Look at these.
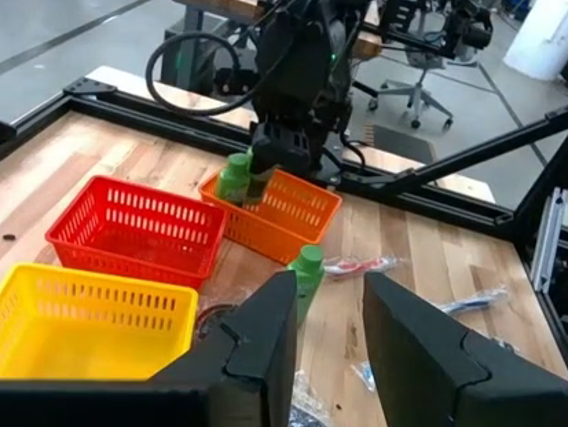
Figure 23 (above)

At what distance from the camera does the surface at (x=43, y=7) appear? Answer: 325.4 cm.
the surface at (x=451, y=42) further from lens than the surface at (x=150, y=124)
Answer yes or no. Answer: Yes.
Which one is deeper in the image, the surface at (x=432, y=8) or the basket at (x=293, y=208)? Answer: The surface at (x=432, y=8).
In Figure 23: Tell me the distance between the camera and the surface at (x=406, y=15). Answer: 222.1 cm.
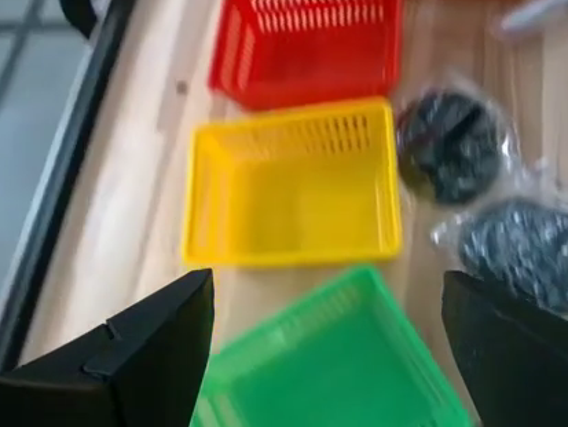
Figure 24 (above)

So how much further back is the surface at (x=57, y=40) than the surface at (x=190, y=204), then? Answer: 146.8 cm.
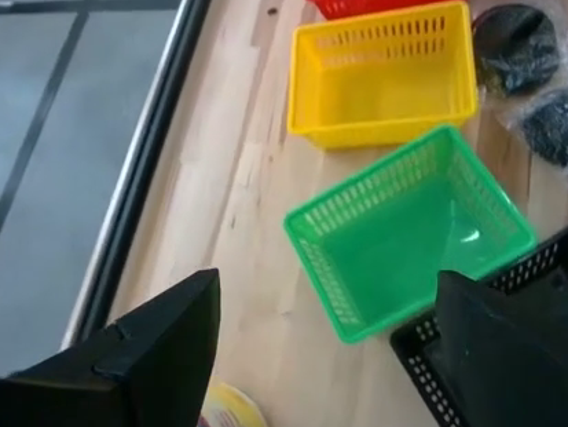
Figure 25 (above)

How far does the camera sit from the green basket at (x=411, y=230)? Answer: 37.7 cm.
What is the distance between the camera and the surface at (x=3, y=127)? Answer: 189.8 cm.
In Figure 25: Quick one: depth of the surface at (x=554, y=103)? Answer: 36.9 cm.
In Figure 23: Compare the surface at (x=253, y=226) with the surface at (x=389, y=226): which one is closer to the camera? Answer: The surface at (x=253, y=226).
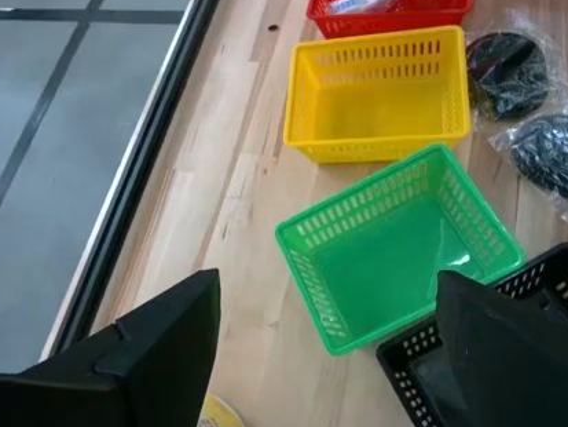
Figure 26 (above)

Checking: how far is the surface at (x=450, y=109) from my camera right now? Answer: 40.2 cm.
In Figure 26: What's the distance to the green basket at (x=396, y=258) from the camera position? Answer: 37.8 cm.
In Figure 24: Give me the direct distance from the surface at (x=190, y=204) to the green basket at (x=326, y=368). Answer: 15.4 cm.
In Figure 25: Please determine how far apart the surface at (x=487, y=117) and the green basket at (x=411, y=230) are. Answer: 12.3 cm.
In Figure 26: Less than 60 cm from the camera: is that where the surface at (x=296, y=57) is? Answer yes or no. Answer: Yes.
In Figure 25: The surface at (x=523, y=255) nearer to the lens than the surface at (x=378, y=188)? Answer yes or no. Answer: Yes.
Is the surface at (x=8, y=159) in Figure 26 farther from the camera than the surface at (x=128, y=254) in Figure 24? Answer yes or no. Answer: Yes.
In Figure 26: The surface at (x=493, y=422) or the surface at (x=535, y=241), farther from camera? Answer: The surface at (x=535, y=241).
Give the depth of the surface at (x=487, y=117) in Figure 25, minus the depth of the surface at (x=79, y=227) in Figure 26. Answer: -115.8 cm.
